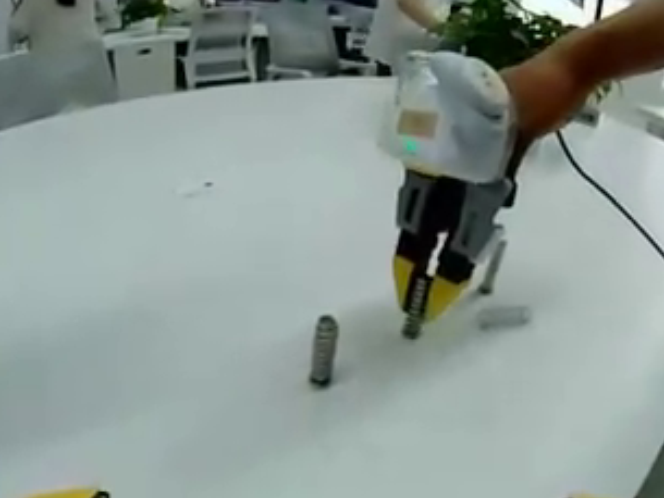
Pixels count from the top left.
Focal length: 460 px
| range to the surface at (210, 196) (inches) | 23 |
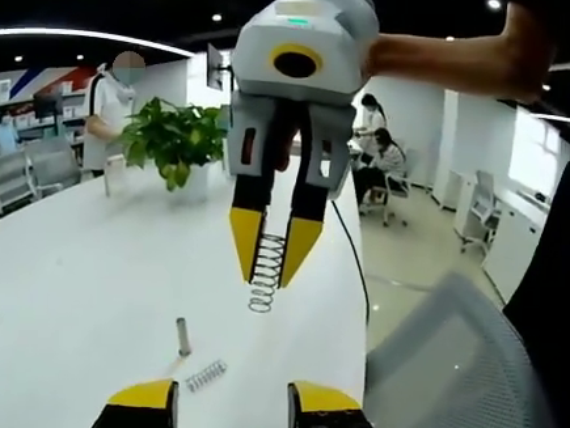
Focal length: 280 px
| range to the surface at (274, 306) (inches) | 16 |
